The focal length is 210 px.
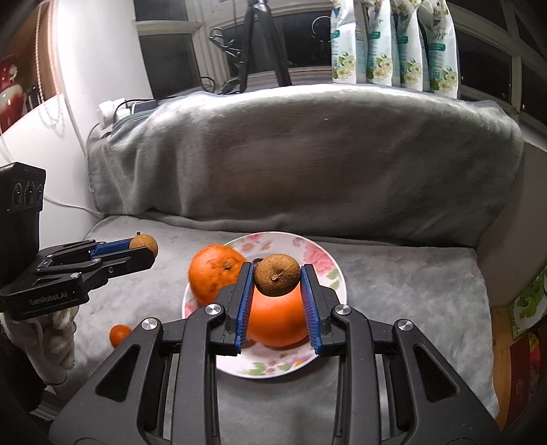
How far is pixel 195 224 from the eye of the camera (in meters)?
0.36

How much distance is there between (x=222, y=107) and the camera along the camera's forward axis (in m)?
0.22

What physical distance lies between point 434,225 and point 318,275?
6.62 inches

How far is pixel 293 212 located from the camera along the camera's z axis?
0.29 meters

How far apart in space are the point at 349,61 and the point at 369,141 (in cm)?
19.9

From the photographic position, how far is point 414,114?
15.4cm

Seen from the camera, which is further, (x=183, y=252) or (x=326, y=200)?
(x=183, y=252)

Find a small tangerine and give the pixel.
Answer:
[120, 334]

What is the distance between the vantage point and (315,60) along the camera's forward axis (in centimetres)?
78.1

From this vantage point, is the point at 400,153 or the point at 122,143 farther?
the point at 122,143

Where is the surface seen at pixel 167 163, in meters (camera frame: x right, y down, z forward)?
(-0.170, -0.084, 0.294)

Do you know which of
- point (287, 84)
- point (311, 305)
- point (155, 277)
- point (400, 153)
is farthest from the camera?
point (155, 277)

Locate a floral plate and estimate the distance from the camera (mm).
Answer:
(327,270), 222 mm

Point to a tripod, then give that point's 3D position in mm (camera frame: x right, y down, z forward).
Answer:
(275, 44), at (0, -243, 226)

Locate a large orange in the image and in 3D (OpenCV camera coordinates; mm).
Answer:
(277, 322), at (2, 85, 155)

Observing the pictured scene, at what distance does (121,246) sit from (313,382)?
21.8cm

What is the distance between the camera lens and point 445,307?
16.7 cm

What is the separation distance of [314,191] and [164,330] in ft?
0.73

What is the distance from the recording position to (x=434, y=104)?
0.14 metres

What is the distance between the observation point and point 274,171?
0.25 m

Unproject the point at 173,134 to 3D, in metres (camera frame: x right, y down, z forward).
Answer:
(-0.142, -0.115, 0.257)
